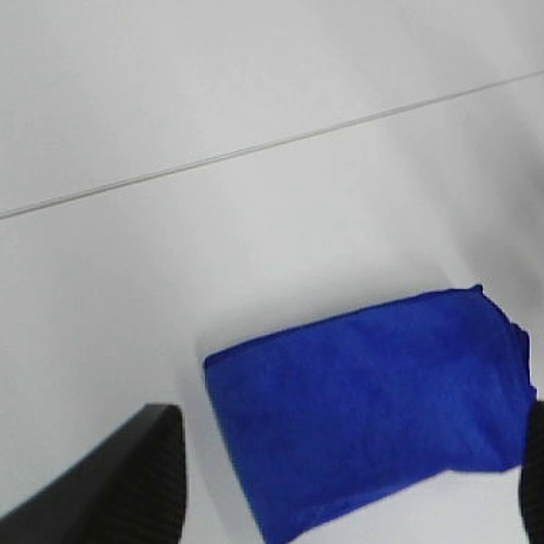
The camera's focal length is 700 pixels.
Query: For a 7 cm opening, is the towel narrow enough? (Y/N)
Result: N.
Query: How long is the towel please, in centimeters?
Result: 18.1 cm.
